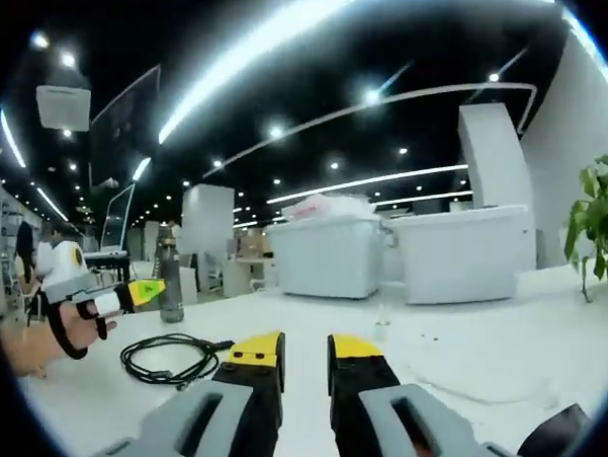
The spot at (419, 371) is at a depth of 213 mm.
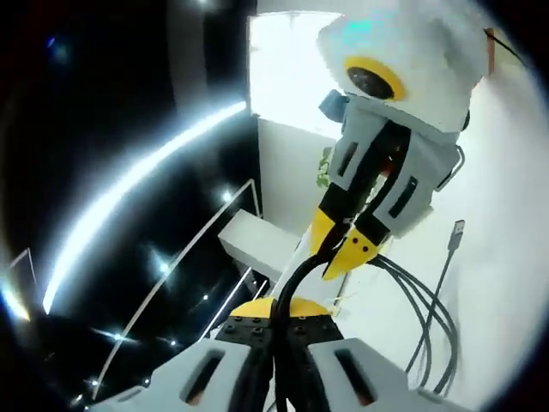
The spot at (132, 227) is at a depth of 1763 mm.
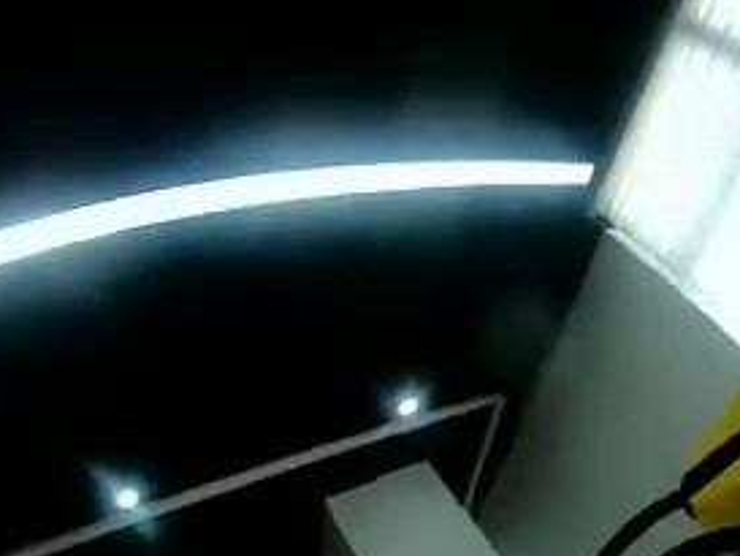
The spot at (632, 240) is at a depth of 2879 mm.
